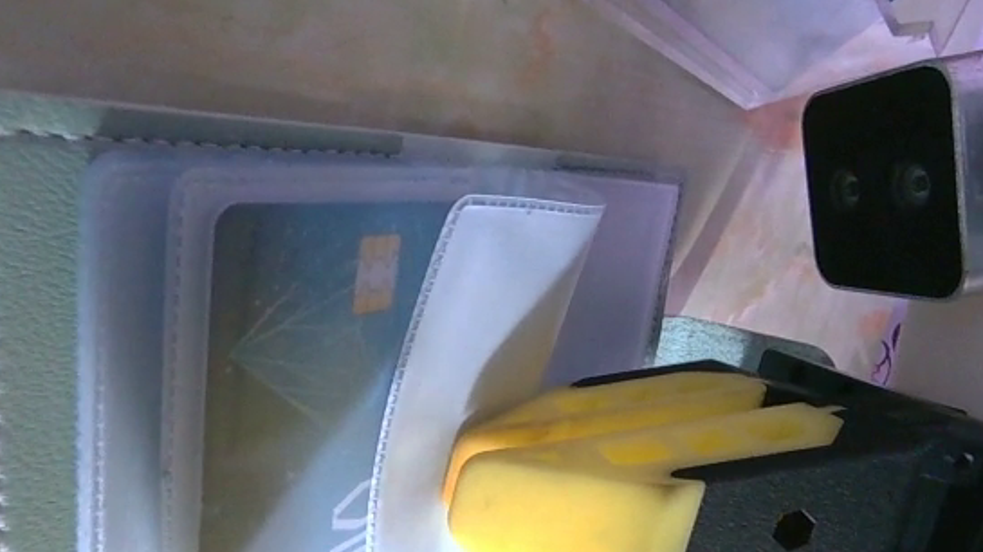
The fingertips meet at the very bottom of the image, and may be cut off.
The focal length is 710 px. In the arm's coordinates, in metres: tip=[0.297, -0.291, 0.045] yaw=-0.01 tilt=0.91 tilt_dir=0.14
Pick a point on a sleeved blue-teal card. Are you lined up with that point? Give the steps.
Sleeved blue-teal card: at (294, 381)
Spot straight below the gripper: (347, 479)
Gap right in the picture: about -0.008 m
Gap up in the picture: about 0.020 m
Picture right, in the arm's axes = (cos(yaw), sin(yaw)) = (cos(-0.01), sin(-0.01)) = (1.000, -0.010)
Picture up, in the arm's axes = (-sin(yaw), cos(yaw)) = (0.010, 1.000)
Move = gap right * picture right + gap up * picture up = -0.008 * (1.000, -0.010) + 0.020 * (0.010, 1.000) = (-0.008, 0.020) m
Target = tip + move = (0.297, -0.291) + (-0.008, 0.020) = (0.289, -0.271) m
Distance to move = sqrt((-0.008)^2 + 0.020^2) = 0.022 m
Lined up (within 0.02 m)? 0.022 >= 0.02, so no
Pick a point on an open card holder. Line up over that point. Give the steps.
Open card holder: at (15, 365)
Spot straight below the gripper: (347, 479)
Gap right in the picture: about -0.038 m
Gap up in the picture: about 0.032 m
Picture right, in the arm's axes = (cos(yaw), sin(yaw)) = (cos(-0.01), sin(-0.01)) = (1.000, -0.010)
Picture up, in the arm's axes = (-sin(yaw), cos(yaw)) = (0.010, 1.000)
Move = gap right * picture right + gap up * picture up = -0.038 * (1.000, -0.010) + 0.032 * (0.010, 1.000) = (-0.038, 0.032) m
Target = tip + move = (0.297, -0.291) + (-0.038, 0.032) = (0.259, -0.259) m
Distance to move = sqrt((-0.038)^2 + 0.032^2) = 0.050 m
Lined up already (within 0.02 m)? 0.050 >= 0.02, so no
